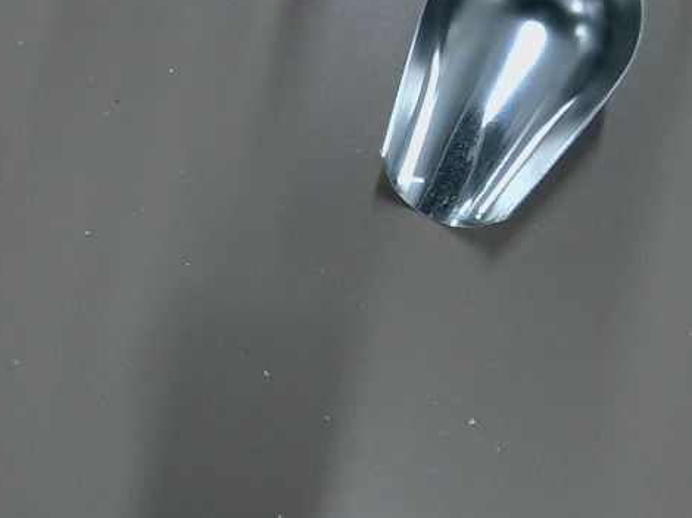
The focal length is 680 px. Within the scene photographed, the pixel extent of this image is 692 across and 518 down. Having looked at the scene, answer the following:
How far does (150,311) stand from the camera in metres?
0.349

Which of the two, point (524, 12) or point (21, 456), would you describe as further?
point (21, 456)

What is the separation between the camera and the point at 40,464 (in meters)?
0.346

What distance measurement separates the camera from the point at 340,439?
1.110 feet

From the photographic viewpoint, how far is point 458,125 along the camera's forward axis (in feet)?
1.058

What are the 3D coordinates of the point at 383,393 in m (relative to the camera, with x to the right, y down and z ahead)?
(0.018, 0.066, 0.339)

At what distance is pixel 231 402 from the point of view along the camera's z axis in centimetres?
34.3

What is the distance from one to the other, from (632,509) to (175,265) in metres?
0.251

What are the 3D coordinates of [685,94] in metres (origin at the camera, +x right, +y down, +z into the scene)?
(0.170, -0.082, 0.340)

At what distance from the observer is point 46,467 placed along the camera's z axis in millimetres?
346

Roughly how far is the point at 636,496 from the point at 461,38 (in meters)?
0.231

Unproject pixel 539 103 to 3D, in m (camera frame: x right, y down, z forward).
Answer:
(0.091, -0.073, 0.318)

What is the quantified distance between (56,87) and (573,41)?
0.874 ft

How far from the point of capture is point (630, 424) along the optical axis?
331mm

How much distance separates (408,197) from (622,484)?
16.9 cm

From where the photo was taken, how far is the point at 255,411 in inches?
13.45

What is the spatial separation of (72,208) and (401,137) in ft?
0.576

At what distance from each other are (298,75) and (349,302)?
0.121 metres

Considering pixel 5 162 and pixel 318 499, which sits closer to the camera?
pixel 318 499

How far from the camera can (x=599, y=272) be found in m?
0.337
